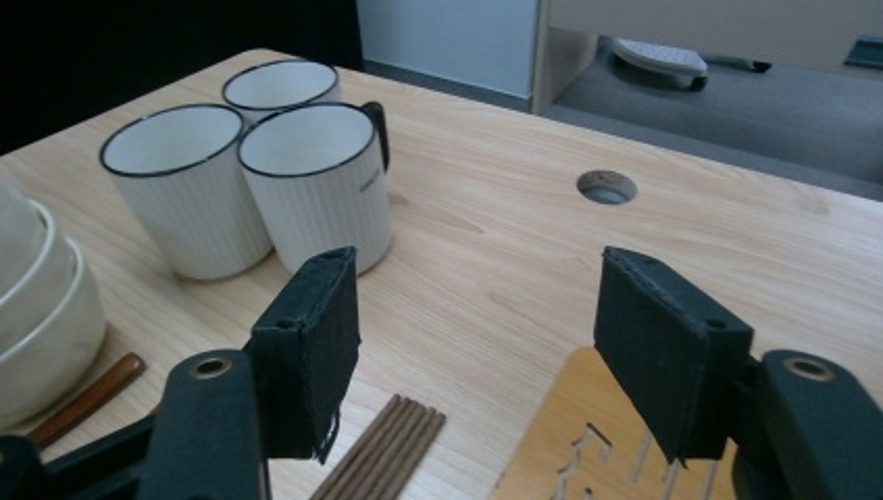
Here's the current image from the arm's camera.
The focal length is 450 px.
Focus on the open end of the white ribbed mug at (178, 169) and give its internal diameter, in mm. Approximately 82 millimeters
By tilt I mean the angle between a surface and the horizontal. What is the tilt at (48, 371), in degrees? Approximately 74 degrees
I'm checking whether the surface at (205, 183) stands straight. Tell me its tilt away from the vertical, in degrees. Approximately 1 degree
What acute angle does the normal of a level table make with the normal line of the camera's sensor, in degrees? Approximately 46 degrees
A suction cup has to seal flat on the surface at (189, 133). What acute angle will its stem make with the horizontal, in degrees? Approximately 21 degrees
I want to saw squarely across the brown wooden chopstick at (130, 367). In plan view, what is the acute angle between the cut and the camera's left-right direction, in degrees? Approximately 38 degrees
